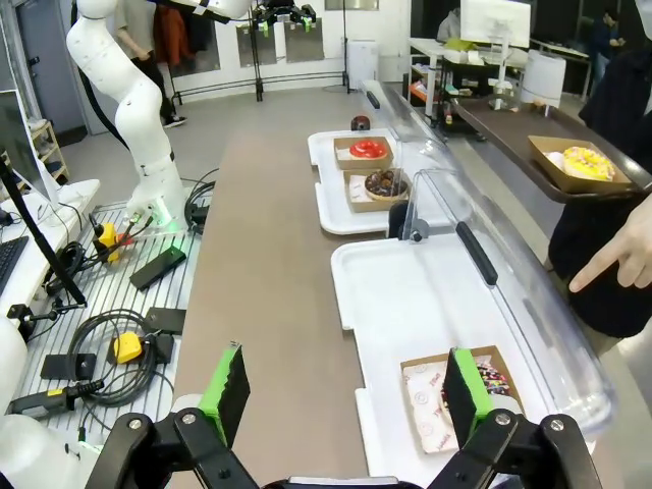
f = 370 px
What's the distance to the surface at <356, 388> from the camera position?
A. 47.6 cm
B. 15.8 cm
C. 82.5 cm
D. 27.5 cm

A.

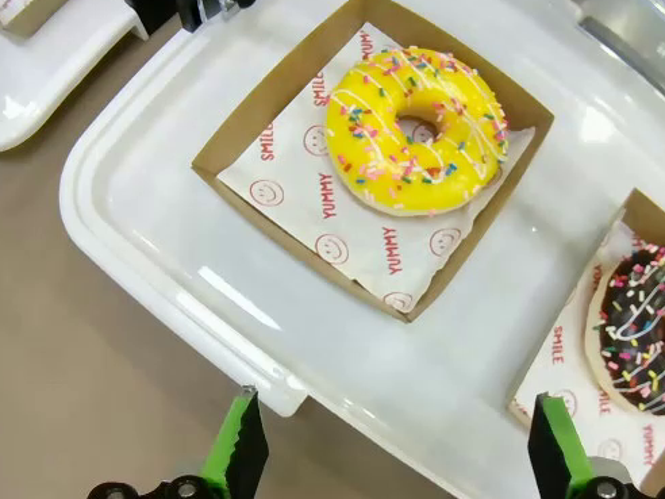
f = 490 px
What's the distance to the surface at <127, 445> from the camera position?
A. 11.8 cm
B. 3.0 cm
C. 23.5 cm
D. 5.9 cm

C.

